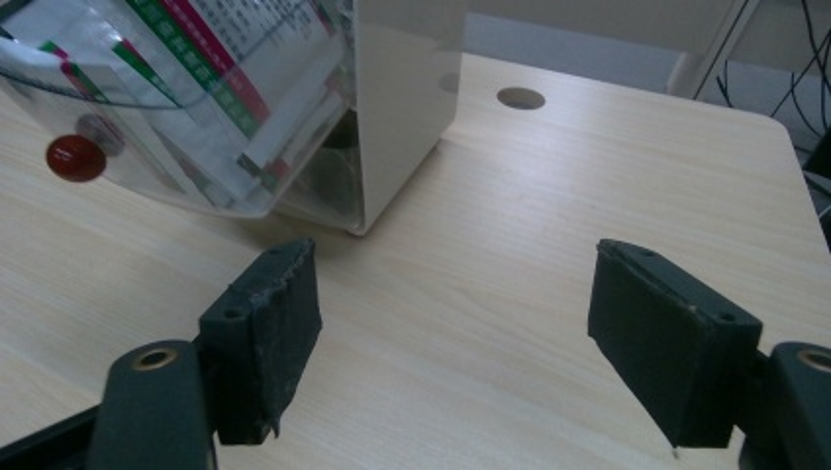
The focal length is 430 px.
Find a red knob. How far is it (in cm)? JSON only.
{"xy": [77, 159], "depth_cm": 14.9}
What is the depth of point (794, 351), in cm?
6.3
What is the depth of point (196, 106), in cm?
13.6
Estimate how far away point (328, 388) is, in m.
0.21
